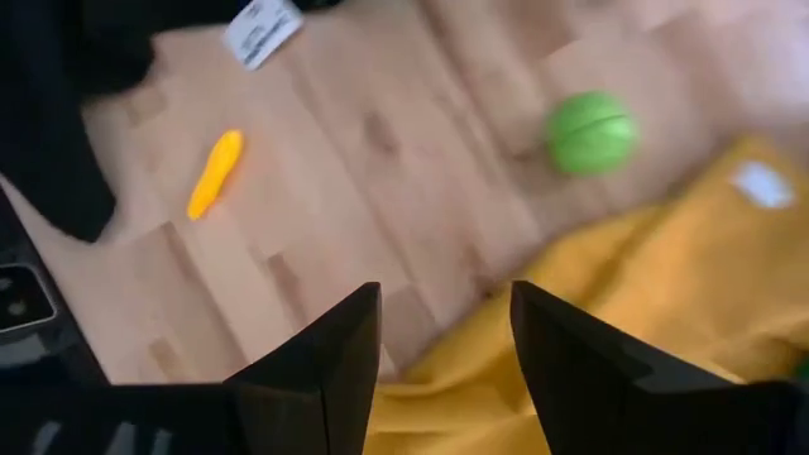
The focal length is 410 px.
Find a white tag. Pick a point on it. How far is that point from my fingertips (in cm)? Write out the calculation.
Where the fingertips would meet: at (453, 297), depth ~ 10.9 cm
White tag: at (760, 182), depth ~ 25.8 cm
Ahead = object depth - fingertip depth = 25.8 - 10.9 = 14.9 cm
Right of the fingertips ~ 21.0 cm
Down from the fingertips ~ -4.7 cm
Total distance = sqrt(ahead**2 + right**2 + down**2) = sqrt(14.9**2 + 21.0**2 + (-4.7)**2) = 26.2 cm
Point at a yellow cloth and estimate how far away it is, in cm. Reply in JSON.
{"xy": [687, 271], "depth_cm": 26.1}
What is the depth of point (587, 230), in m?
0.266
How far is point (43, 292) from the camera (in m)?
0.271
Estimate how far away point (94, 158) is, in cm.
27.3
